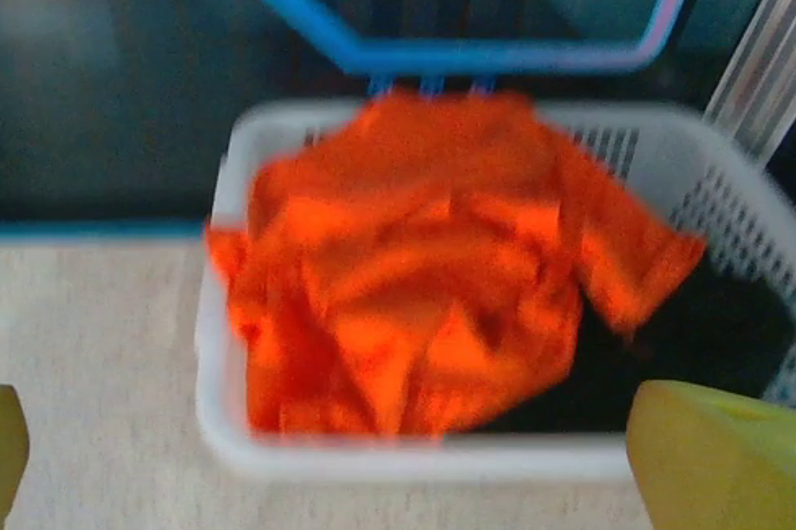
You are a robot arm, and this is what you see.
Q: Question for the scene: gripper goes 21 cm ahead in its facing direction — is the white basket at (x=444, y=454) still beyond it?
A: Nope.
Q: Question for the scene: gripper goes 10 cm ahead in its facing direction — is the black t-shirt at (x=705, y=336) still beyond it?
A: Yep.
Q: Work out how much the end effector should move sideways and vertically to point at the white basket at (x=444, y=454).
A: Right: 5.4 cm / down: 15.7 cm.
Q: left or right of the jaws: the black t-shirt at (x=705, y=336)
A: Right.
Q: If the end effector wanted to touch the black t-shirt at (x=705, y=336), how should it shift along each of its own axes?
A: Right: 22.6 cm / down: 17.4 cm / forward: 22.4 cm.
